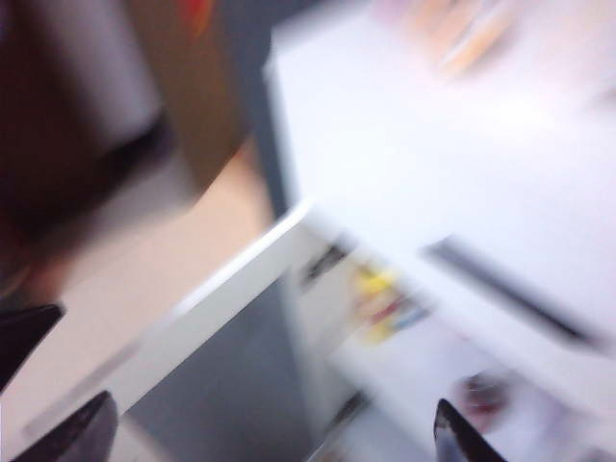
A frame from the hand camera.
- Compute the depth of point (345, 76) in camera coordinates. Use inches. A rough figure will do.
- approximately 15 inches
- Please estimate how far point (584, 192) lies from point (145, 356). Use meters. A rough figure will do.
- approximately 0.44 meters
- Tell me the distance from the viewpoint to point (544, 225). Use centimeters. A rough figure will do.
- approximately 30 centimeters
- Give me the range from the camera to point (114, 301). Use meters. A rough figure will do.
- approximately 1.70 meters
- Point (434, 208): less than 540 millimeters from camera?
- yep
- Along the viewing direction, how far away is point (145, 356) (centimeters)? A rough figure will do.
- approximately 48 centimeters
